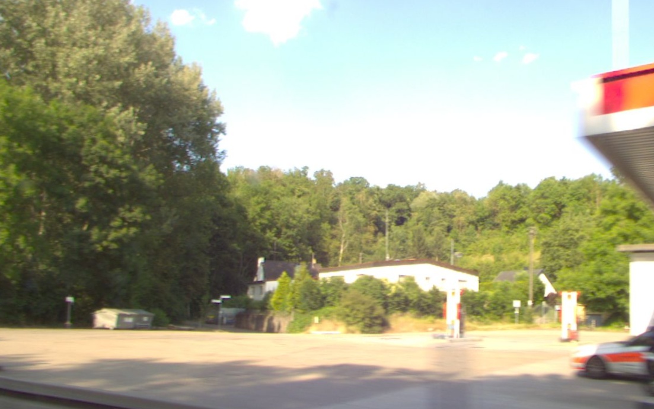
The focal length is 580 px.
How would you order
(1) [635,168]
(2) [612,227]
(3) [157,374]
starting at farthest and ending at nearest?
(2) [612,227], (3) [157,374], (1) [635,168]

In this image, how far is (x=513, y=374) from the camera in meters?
16.1

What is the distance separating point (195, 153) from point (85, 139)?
2161cm

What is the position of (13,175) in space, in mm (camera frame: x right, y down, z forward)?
(-18191, -1456, 36533)

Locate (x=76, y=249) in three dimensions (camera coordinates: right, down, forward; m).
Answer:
(-16.59, 3.03, 40.73)

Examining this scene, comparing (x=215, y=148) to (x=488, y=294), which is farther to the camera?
(x=488, y=294)

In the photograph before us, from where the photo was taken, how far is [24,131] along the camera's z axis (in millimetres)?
39360

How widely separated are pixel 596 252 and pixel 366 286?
2525 cm

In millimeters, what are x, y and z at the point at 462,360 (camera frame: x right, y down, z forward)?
(4898, 5431, 20274)

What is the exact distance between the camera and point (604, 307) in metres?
57.9

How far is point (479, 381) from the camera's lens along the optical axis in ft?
47.0

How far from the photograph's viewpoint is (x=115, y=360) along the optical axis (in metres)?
17.8

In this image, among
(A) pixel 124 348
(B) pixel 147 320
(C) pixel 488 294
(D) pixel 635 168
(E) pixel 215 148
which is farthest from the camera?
(C) pixel 488 294

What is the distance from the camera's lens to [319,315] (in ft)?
174

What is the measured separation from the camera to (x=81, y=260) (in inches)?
1696

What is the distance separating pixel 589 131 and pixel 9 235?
37097 millimetres

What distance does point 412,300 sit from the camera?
5727 cm

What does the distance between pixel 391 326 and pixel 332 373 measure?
32.4m

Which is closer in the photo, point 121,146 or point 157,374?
point 157,374

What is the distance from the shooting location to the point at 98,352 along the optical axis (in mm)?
20678

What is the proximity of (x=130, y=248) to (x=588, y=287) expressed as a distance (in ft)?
142

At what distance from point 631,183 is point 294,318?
155 feet

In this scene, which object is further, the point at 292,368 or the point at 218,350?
the point at 218,350
